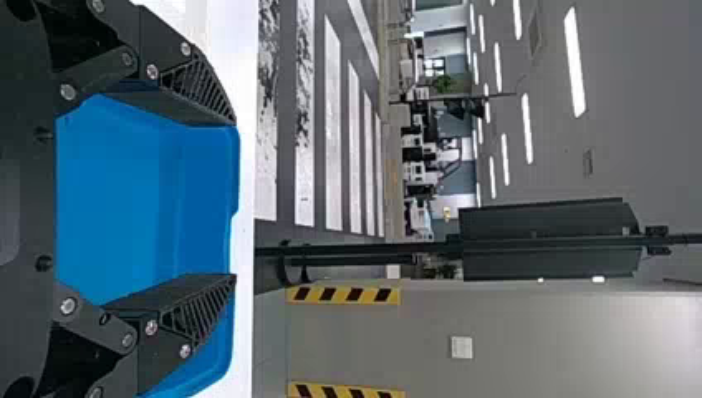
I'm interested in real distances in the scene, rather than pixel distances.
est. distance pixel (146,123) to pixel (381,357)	7 feet
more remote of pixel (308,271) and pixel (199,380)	Pixel (308,271)
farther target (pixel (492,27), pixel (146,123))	Pixel (492,27)
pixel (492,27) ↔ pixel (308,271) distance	20 feet
